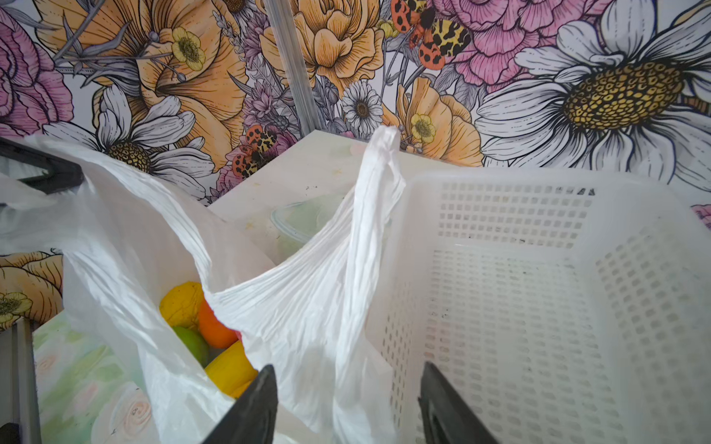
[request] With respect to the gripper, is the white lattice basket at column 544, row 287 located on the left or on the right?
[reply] Right
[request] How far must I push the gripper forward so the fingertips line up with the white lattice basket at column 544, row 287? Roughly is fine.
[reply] 182 millimetres
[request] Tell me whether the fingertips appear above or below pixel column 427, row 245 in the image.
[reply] Below
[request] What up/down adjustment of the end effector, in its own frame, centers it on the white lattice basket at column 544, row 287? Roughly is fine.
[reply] Down 104 millimetres
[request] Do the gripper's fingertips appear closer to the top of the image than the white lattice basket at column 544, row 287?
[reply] No
